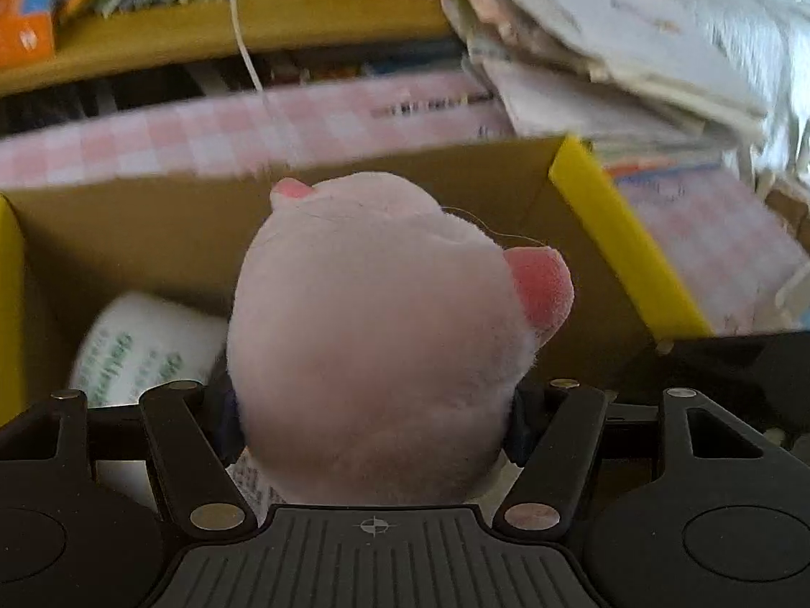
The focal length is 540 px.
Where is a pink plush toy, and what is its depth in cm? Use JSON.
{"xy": [384, 332], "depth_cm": 10.0}
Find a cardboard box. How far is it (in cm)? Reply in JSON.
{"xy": [65, 250], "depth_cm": 17.6}
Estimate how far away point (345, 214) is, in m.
0.117
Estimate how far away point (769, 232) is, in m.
0.451
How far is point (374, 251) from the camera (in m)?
0.107
